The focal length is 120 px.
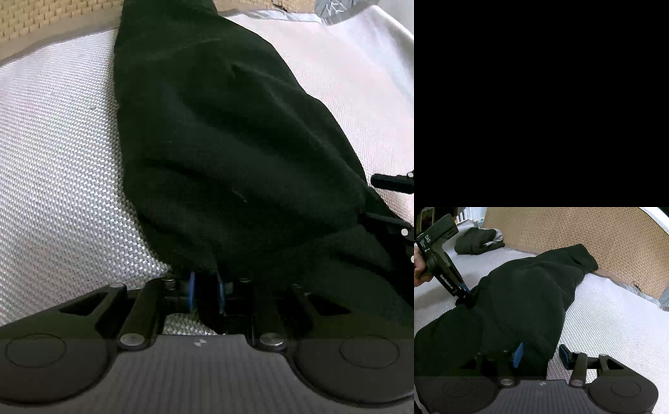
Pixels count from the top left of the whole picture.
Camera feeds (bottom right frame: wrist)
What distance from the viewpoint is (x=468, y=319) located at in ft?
0.584

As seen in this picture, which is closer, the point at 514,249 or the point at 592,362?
the point at 592,362

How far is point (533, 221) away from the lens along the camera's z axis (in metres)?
0.429

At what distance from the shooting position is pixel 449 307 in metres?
0.214

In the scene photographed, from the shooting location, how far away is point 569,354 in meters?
0.098

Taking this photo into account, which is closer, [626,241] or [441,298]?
[441,298]

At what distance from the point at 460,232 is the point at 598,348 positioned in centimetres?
79.3

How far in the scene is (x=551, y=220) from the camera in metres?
0.398

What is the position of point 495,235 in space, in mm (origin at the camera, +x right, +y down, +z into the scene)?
(-233, -422, 489)

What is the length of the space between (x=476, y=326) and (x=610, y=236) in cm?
51.9

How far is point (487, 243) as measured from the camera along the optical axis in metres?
0.471

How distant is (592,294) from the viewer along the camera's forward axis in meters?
0.285

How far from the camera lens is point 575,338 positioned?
0.183 m

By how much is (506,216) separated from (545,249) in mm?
322

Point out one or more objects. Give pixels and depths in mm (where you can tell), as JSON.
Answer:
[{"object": "white rack", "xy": [463, 216]}, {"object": "garment", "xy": [525, 294]}, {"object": "tan woven mat", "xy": [573, 230], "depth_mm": 385}]

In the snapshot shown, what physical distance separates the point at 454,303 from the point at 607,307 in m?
0.362

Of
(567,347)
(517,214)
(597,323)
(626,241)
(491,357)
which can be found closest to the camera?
(491,357)

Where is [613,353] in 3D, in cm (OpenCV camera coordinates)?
(12.4, 6.2, 16.4)
